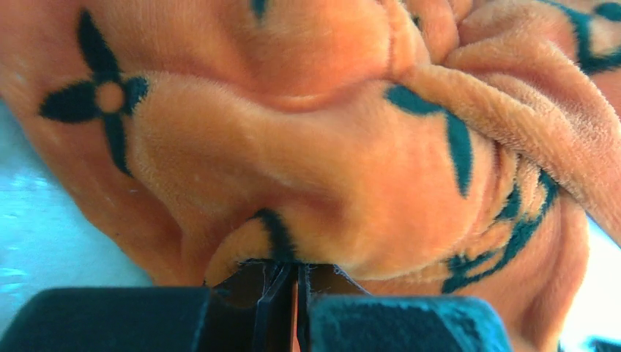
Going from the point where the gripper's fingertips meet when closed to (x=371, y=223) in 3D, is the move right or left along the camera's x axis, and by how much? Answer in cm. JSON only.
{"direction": "right", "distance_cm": 2.6}

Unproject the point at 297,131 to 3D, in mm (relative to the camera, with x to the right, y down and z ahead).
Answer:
(-6, -15, 102)

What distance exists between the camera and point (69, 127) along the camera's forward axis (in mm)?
122

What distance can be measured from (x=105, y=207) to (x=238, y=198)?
6.3 cm

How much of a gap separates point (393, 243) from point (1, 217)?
0.521 ft

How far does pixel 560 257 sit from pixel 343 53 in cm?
13.1

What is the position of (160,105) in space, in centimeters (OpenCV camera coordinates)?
(-5.4, -2.6, 11.0)

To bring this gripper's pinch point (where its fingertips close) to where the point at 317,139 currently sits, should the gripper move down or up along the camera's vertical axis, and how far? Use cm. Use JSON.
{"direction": "up", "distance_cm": 3.8}

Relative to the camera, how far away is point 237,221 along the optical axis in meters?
0.116

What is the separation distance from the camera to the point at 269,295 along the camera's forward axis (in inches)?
2.73

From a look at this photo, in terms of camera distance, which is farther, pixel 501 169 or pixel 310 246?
pixel 501 169

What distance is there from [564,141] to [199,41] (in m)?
0.142

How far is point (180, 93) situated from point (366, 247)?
3.29 inches

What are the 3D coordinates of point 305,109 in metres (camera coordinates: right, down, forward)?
(-0.003, -0.025, 0.111)

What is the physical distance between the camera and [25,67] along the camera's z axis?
0.377 ft

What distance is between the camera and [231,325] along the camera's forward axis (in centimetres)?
4.3

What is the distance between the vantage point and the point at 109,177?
4.97 inches

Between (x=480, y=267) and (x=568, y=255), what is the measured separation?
0.133 feet

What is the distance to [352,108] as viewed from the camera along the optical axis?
0.108 metres

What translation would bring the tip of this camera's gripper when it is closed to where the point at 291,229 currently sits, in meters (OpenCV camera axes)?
(0.000, -0.009, -0.046)

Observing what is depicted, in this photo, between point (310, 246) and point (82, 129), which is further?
point (82, 129)

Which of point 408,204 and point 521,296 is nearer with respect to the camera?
point 408,204

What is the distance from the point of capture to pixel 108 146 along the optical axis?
0.404 ft

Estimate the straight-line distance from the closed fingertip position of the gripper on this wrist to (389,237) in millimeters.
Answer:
51

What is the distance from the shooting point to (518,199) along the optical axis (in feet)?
0.422
